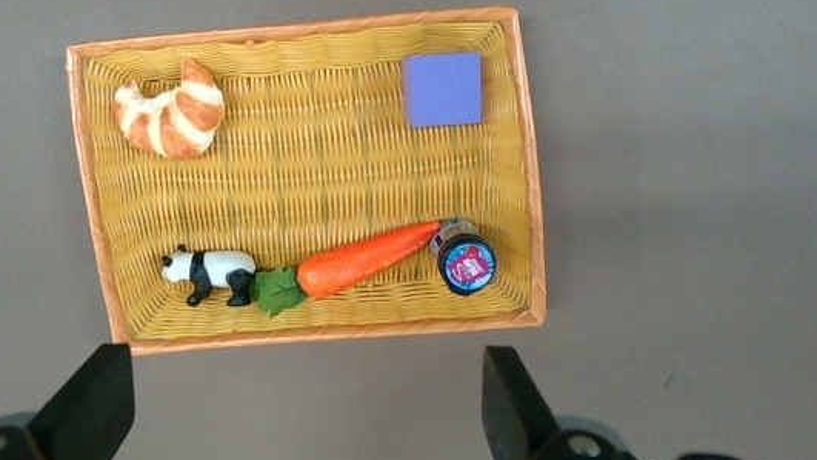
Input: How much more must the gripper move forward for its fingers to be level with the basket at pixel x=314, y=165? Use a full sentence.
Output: Along where the gripper points, the separation between its tips and the basket at pixel x=314, y=165 is 418 mm.
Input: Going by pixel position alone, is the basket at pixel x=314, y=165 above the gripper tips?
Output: Yes.
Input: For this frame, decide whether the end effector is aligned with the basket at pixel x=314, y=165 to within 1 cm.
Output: No
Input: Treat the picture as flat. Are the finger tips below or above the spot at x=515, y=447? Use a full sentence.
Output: In the picture, the finger tips are above the spot at x=515, y=447.
